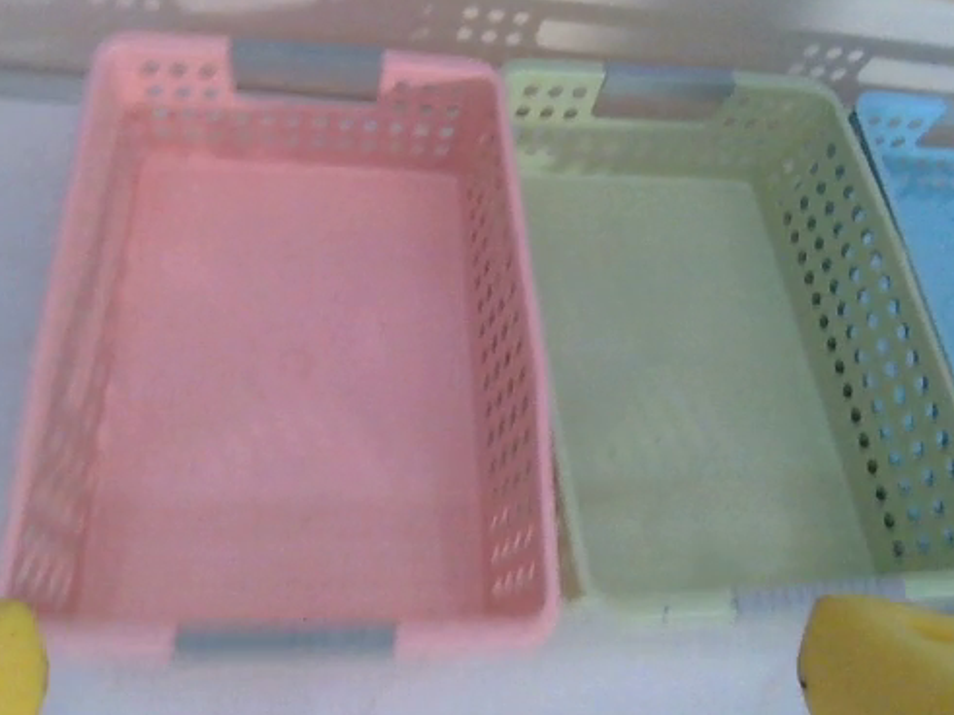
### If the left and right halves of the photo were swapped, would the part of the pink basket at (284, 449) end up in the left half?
no

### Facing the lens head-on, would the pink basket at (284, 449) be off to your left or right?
right

